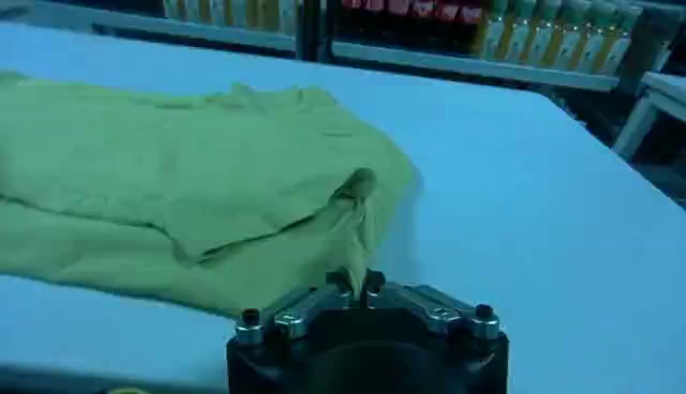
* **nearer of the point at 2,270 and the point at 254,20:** the point at 2,270
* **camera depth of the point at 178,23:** 1.094 m
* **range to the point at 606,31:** 1.093 m
